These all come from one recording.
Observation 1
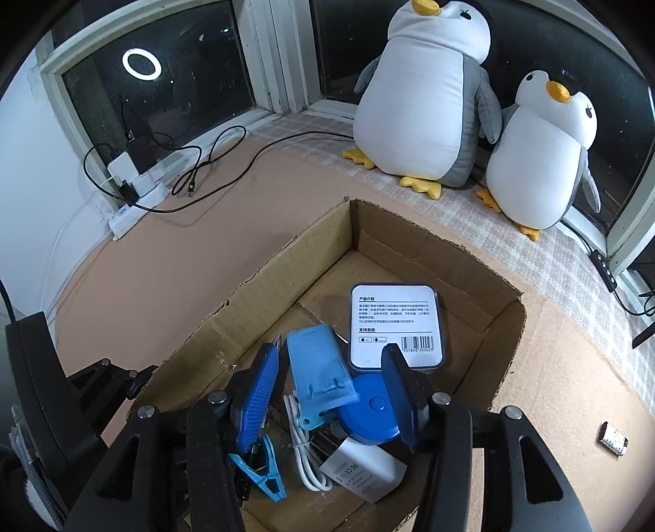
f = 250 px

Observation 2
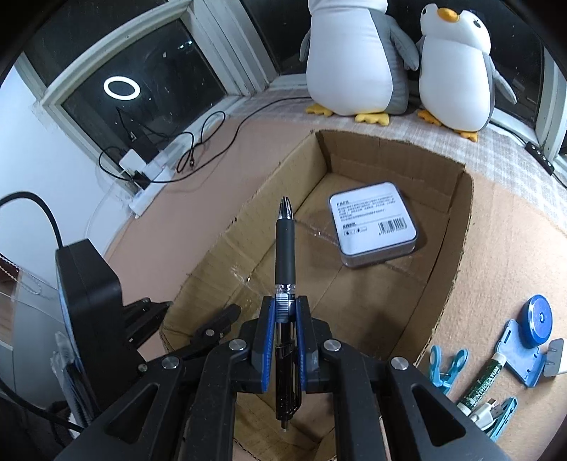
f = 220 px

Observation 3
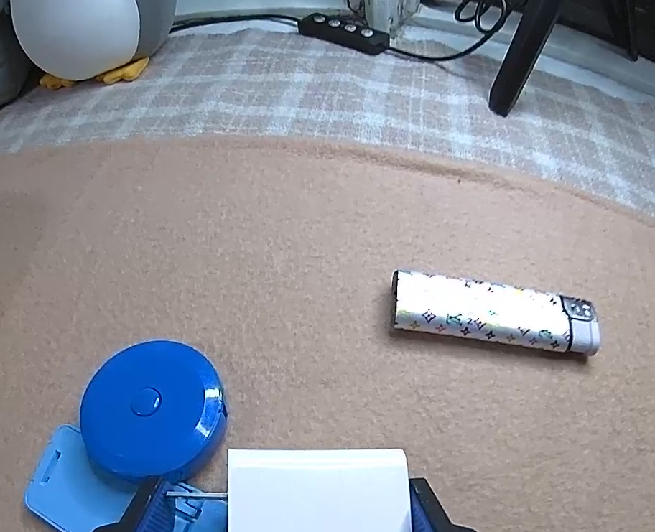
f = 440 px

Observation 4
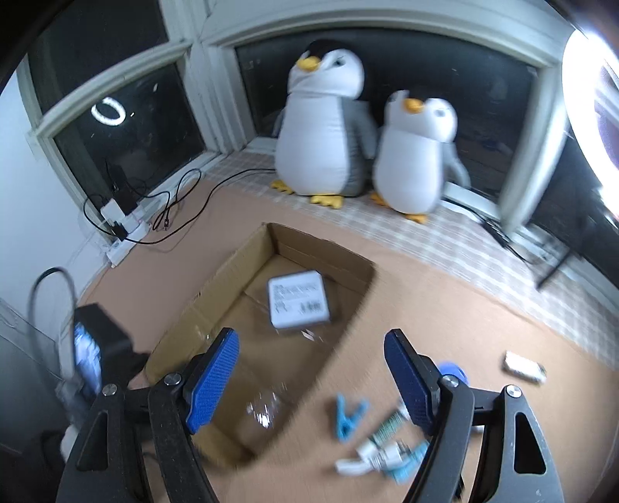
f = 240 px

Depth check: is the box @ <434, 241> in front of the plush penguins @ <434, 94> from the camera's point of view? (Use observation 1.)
yes
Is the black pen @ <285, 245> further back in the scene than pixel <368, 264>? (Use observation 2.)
no
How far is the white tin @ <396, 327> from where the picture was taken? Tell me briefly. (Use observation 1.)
About 172 mm.
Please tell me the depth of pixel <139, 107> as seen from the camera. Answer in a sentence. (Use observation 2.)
It's roughly 353 mm from the lens.
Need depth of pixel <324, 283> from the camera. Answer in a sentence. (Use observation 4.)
Pixel <324, 283> sits about 315 mm away.
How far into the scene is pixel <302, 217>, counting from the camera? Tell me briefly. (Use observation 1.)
Close to 284 mm.
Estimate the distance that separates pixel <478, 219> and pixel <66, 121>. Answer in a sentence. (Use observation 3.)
I get 268 mm.
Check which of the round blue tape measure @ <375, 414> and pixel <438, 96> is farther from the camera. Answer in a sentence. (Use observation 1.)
Pixel <438, 96> is deeper.
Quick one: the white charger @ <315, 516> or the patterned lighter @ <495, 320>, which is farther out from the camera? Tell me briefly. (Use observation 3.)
Farther: the patterned lighter
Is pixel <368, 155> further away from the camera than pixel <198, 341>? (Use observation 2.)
yes
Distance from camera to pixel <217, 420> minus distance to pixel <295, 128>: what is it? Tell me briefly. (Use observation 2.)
Roughly -295 mm.
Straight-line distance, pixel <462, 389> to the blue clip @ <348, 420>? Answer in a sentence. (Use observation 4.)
It's about 185 mm.
